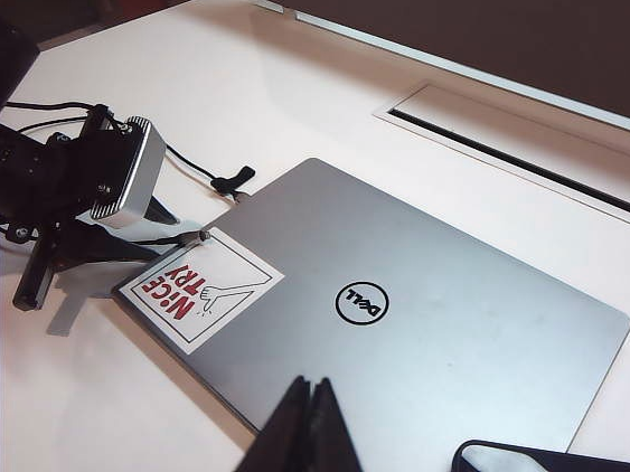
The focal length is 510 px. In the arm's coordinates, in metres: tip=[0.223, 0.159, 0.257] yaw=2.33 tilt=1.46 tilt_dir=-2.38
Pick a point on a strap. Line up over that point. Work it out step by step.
Strap: pixel (224, 182)
Going straight down, the gripper lands: below the image
Gap right in the image ≈ -0.132 m
Gap up in the image ≈ 0.359 m
Image right, in the arm's axes = (cos(yaw), sin(yaw)) = (cos(2.33), sin(2.33)) = (-0.688, 0.725)
Image up, in the arm's axes = (-sin(yaw), cos(yaw)) = (-0.725, -0.688)
Move = gap right × image right + gap up × image up = -0.132 × (-0.688, 0.725) + 0.359 × (-0.725, -0.688) = (-0.169, -0.343) m
Goal = tip + move = (0.223, 0.159) + (-0.169, -0.343) = (0.054, -0.184) m
Distance to move = √((-0.169)² + (-0.343)²) = 0.382 m
Already lined up (within 0.02 m)? 0.382 ≥ 0.02, so no
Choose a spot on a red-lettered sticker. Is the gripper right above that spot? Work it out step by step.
Red-lettered sticker: pixel (199, 289)
Going straight down, the gripper lands: below the image
Gap right in the image ≈ -0.117 m
Gap up in the image ≈ 0.216 m
Image right, in the arm's axes = (cos(yaw), sin(yaw)) = (cos(2.33), sin(2.33)) = (-0.688, 0.725)
Image up, in the arm's axes = (-sin(yaw), cos(yaw)) = (-0.725, -0.688)
Move = gap right × image right + gap up × image up = -0.117 × (-0.688, 0.725) + 0.216 × (-0.725, -0.688) = (-0.076, -0.233) m
Goal = tip + move = (0.223, 0.159) + (-0.076, -0.233) = (0.147, -0.074) m
Distance to move = √((-0.076)² + (-0.233)²) = 0.245 m
Lined up (within 0.02 m)? 0.245 ≥ 0.02, so no
